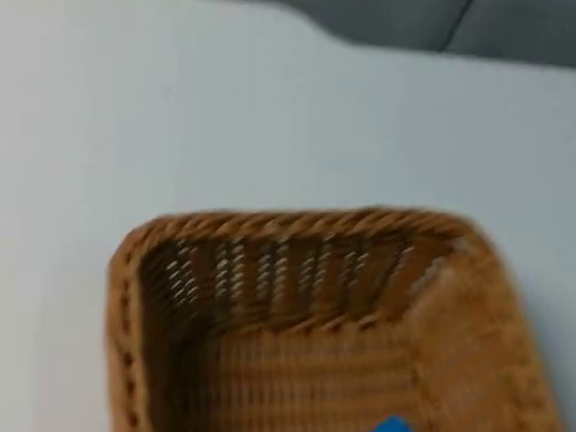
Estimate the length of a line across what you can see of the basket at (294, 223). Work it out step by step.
Actual span: about 20.2 cm
Edges: (109, 388), (548, 388)
Span in pixels = 548 - 109 = 439 px
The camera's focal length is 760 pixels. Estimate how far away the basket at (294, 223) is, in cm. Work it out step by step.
Distance from the camera = focal length * actual span / span in pixels = 760 * 20.2 / 439 = 35.0 cm
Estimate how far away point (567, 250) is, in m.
0.497
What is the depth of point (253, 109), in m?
0.497
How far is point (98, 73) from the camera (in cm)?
48.3
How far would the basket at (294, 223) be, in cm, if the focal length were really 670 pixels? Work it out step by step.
Distance from the camera = focal length * actual span / span in pixels = 670 * 20.2 / 439 = 30.8 cm
